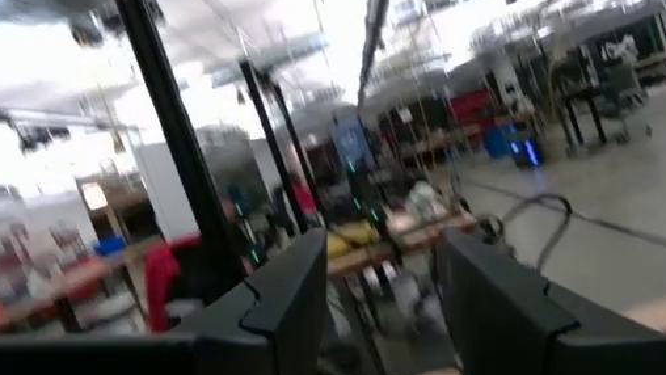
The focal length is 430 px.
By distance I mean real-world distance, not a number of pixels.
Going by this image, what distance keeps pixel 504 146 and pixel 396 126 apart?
1337mm

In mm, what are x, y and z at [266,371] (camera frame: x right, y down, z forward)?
(-8, 24, 56)

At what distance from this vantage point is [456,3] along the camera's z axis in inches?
176.61

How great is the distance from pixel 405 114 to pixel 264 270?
486.0 cm

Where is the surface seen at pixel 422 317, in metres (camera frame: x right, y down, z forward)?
(0.553, 0.797, 2.621)

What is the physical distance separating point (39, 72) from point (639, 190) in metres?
5.101

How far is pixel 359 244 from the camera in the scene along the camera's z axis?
2.072 metres

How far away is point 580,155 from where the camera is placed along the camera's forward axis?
207.68 inches

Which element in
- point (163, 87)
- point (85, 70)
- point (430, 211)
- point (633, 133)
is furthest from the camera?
point (633, 133)

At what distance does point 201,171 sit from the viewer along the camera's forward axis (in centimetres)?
65.0

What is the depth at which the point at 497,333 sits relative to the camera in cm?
7.3

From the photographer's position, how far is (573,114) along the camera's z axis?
15.521ft

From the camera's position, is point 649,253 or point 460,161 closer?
point 649,253

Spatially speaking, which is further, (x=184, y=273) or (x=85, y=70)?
(x=85, y=70)

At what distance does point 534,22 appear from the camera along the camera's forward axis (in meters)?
4.496

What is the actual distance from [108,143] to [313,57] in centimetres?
253.7

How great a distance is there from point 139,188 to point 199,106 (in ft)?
4.471

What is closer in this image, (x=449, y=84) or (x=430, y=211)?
(x=430, y=211)

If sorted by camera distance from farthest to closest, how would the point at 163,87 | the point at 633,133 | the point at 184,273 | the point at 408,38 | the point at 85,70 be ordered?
the point at 633,133, the point at 408,38, the point at 85,70, the point at 184,273, the point at 163,87

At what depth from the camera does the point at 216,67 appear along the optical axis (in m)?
4.319

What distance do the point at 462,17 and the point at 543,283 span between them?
16.415ft

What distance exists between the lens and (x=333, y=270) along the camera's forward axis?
6.245 ft

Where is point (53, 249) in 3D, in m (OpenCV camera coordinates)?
(-2.943, 0.653, 4.580)
